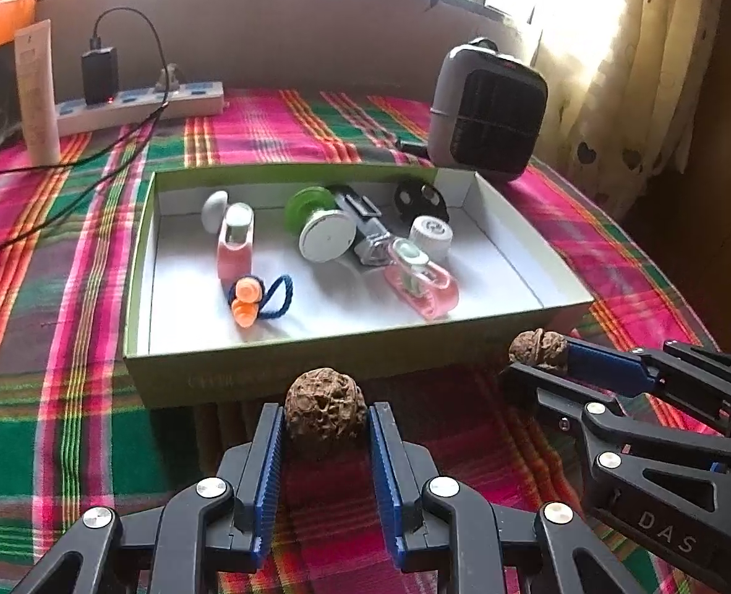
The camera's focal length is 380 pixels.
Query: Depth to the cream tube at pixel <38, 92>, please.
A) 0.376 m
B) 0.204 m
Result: B
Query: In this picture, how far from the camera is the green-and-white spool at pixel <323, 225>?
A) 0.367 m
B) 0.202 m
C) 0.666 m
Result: B
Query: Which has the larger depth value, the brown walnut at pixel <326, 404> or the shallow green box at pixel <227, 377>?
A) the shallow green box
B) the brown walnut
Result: A
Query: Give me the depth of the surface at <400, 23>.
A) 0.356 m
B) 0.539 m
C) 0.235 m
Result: B
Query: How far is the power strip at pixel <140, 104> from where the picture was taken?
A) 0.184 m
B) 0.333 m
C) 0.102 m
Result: B
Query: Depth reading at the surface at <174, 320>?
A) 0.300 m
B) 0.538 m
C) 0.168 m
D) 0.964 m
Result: C
